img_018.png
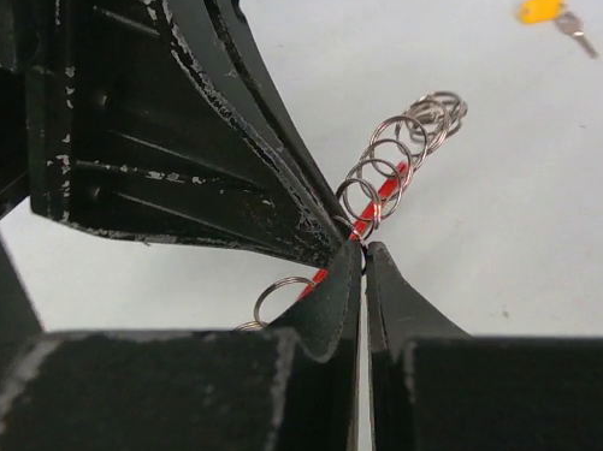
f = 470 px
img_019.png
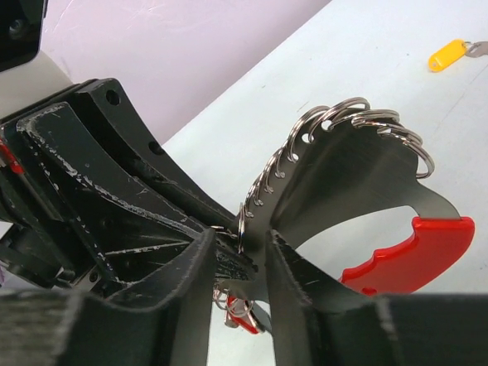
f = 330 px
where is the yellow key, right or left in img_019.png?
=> Right.
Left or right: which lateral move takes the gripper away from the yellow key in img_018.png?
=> Left.
